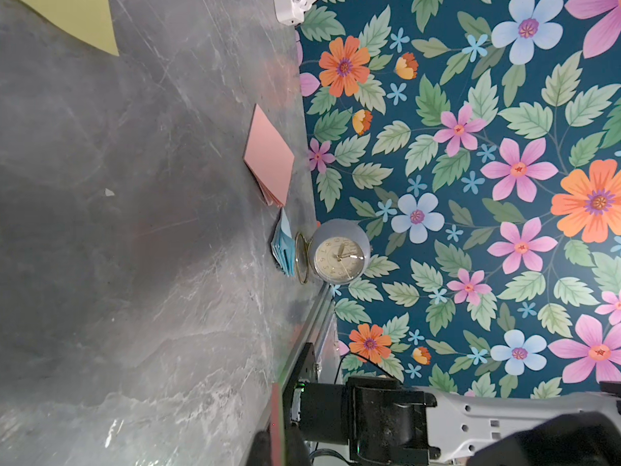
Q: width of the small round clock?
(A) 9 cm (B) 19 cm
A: A
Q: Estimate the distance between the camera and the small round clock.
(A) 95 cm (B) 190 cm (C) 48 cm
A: C
